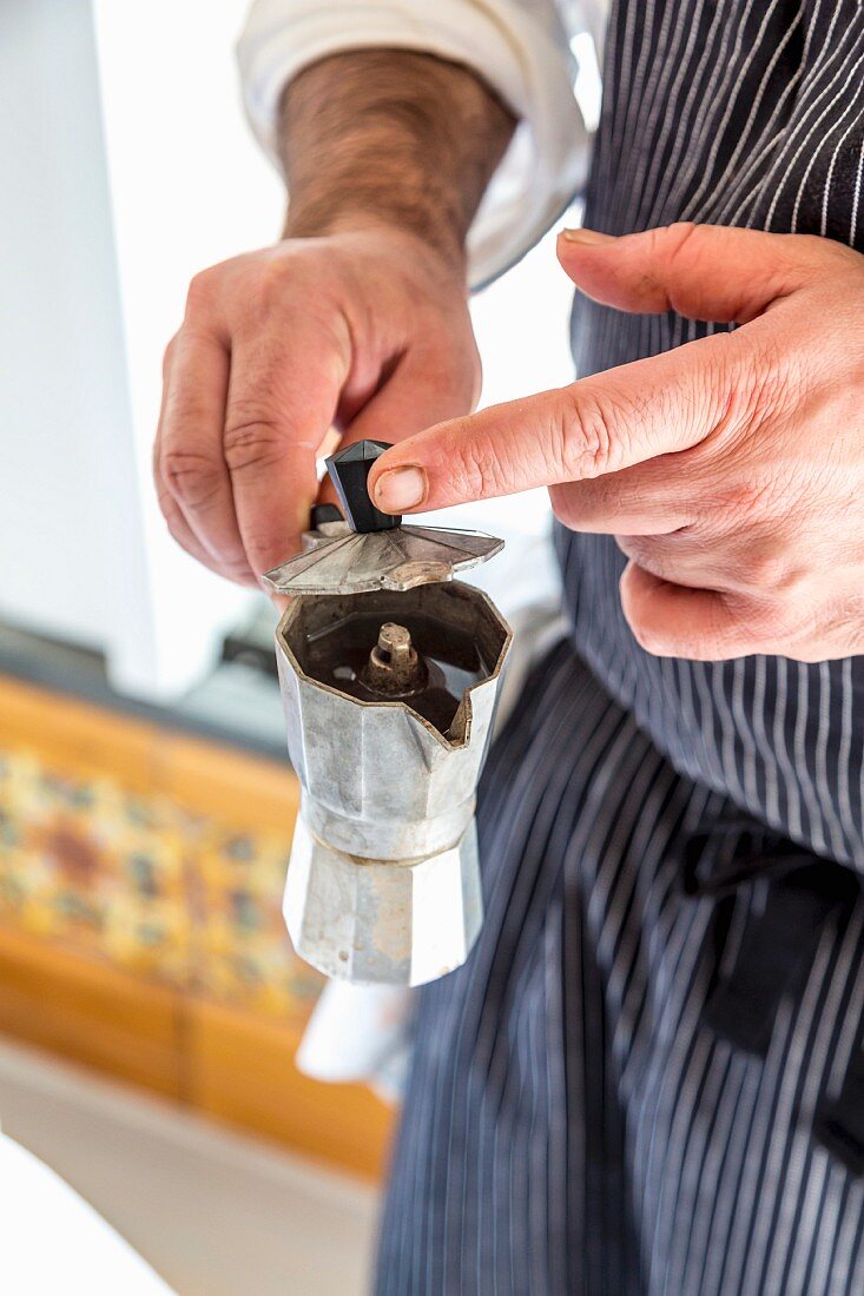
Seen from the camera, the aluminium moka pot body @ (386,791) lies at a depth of 22.7in.
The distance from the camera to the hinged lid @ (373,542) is 22.7in.
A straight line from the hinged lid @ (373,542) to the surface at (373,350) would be 7.3in long.
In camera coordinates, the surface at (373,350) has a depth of 29.2in.
